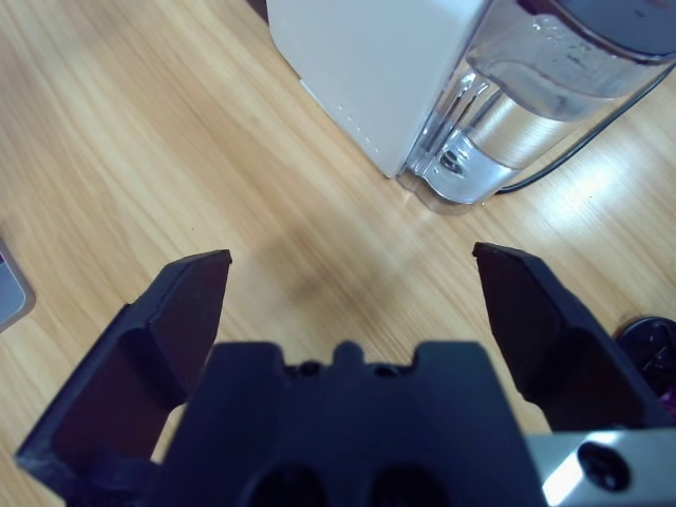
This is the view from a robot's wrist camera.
> Say whether the surface at (151, 37) is located less than 40 centimetres from the camera that shot this.
Yes
> Looking at this photo, what's the depth of the surface at (16, 401), in centimeters? No need to be exact.
I'd estimate 20 centimetres.
> From where the camera stands, is the surface at (89, 292) or the surface at (614, 162) closer?
Pretty sure it's the surface at (89, 292).
> Report the depth value at the surface at (22, 329). I need it in centimeters. No need to be exact.
About 21 centimetres from the camera.
> How much distance separates the camera from the surface at (289, 262), in centimeters? No need to be exact.
That's 25 centimetres.
> The surface at (22, 329) to the surface at (614, 162), how far, in centimeters? No need to be exact.
About 53 centimetres, straight-line.
> Report the depth value at the surface at (44, 170). I need it in centimeters. No need to be exact.
Estimated at 24 centimetres.
